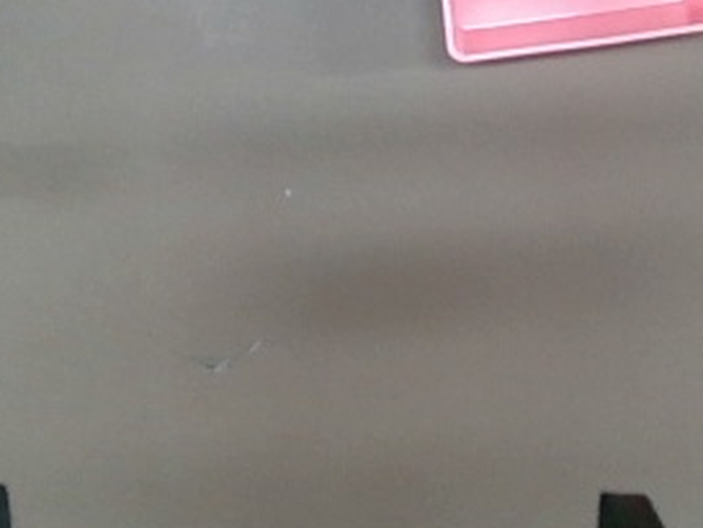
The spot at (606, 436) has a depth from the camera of 0.60 m.
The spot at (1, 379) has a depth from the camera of 0.60 m.
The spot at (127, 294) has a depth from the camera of 0.58 m.
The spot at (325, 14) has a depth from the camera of 0.53 m.
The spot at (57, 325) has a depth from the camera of 0.59 m.
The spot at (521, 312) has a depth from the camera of 0.58 m.
